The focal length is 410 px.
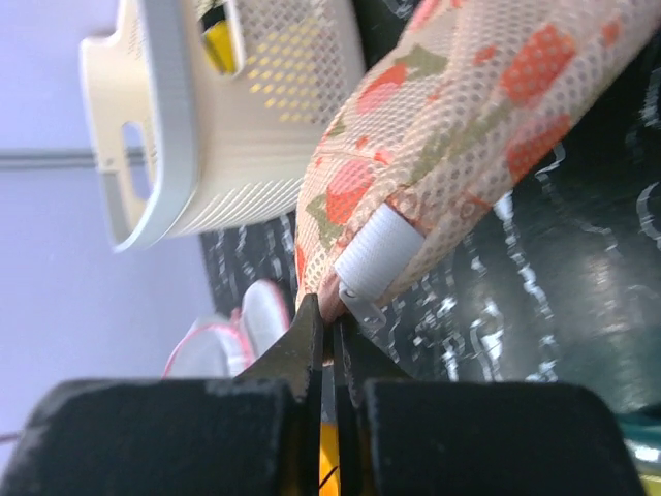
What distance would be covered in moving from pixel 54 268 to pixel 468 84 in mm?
881

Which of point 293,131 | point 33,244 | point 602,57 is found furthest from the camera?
point 33,244

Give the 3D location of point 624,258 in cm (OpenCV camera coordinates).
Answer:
(16.4, 0.4, 22.7)

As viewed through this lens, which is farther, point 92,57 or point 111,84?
point 111,84

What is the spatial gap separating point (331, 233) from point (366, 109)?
2.38 inches

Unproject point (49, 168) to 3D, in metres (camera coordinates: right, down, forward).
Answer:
(-0.565, -0.165, 0.792)

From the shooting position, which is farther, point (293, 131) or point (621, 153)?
point (293, 131)

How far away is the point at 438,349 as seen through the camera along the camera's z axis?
0.354 metres

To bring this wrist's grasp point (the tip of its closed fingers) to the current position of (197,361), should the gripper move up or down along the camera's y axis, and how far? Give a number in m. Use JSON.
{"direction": "down", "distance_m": 0.179}

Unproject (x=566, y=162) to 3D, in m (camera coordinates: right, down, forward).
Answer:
(0.141, -0.055, 0.244)

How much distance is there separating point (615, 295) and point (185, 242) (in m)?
0.853

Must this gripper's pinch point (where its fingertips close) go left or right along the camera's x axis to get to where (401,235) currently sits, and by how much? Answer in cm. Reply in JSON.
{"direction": "right", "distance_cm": 2.0}

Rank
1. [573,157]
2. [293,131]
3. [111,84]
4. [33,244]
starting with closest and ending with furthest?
[573,157] < [293,131] < [111,84] < [33,244]

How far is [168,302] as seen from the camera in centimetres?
88.0

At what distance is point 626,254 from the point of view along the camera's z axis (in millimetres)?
225

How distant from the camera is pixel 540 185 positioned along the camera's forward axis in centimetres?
25.9

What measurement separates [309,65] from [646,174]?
0.801 ft

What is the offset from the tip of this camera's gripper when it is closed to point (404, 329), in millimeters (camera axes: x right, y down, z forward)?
(68, 54, 237)

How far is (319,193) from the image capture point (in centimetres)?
15.7

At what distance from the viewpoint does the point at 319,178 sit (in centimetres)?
16.4

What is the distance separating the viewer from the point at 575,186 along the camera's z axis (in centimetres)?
24.2

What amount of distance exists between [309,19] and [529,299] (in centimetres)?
27.8

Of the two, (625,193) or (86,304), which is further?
(86,304)

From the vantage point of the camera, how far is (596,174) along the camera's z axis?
0.231 meters

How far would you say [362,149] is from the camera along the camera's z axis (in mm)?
148

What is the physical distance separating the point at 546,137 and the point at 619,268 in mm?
161

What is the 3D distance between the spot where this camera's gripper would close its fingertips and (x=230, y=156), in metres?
0.182
